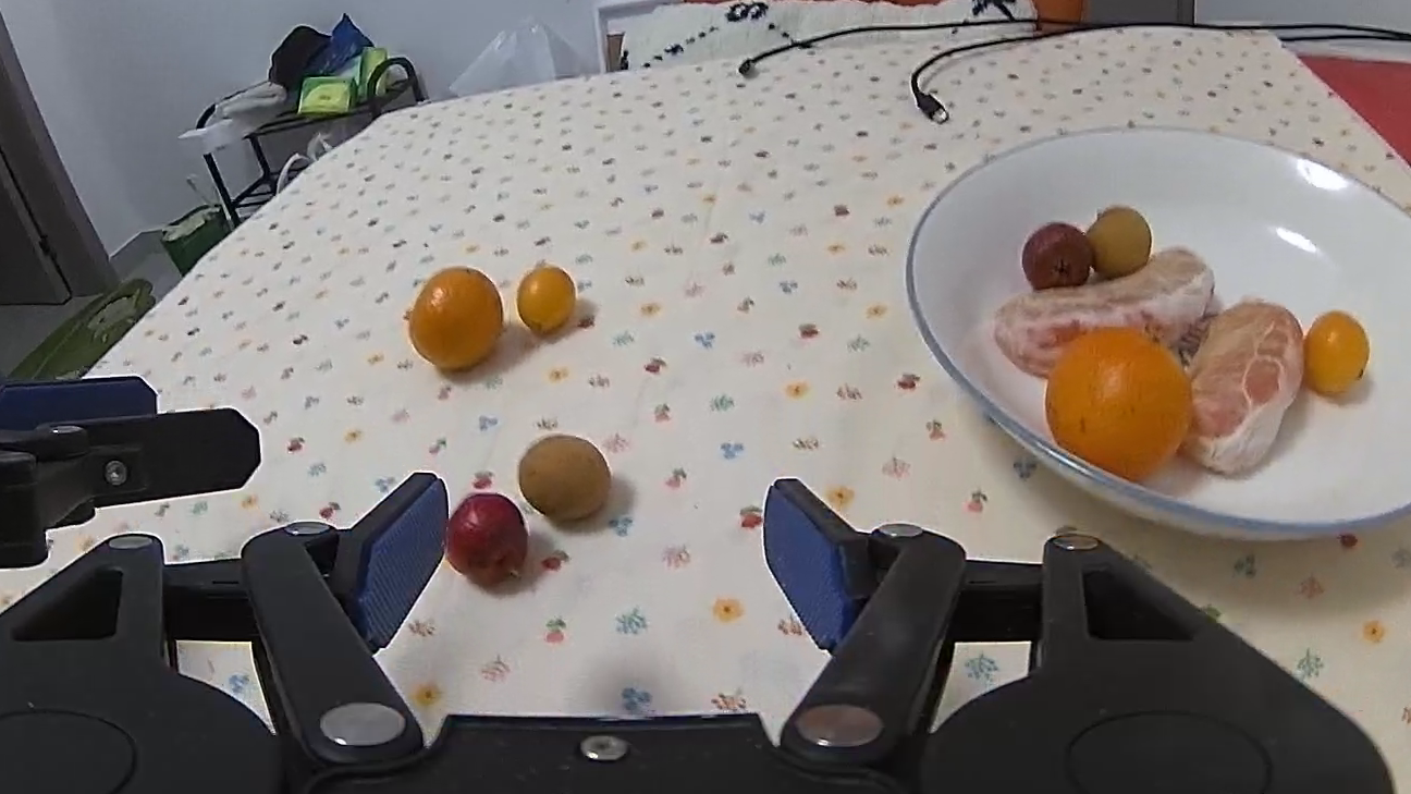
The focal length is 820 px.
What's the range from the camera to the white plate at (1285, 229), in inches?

8.8 in

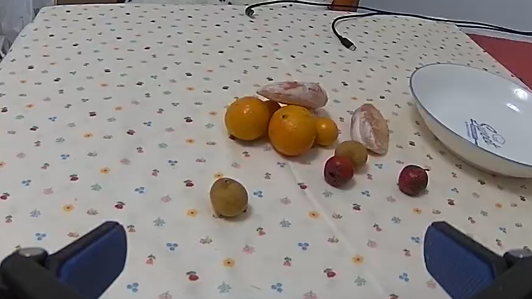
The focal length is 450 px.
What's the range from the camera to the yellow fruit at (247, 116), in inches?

14.7 in

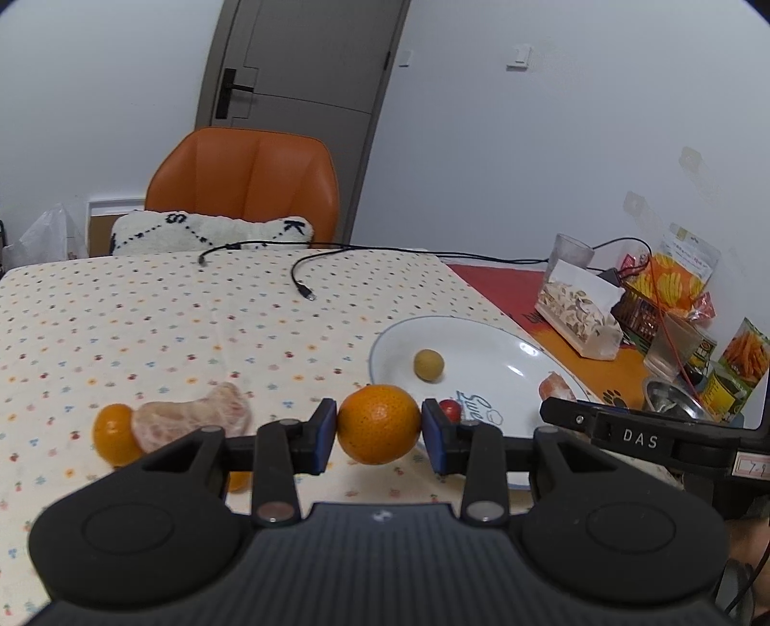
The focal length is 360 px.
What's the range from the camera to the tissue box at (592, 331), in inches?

16.9 in

